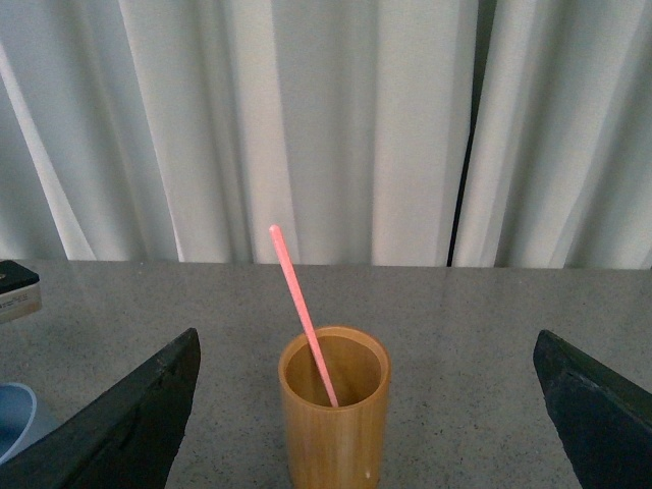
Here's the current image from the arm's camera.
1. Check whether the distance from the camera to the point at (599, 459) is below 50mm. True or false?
false
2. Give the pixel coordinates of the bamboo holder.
(335, 418)
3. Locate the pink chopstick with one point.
(302, 306)
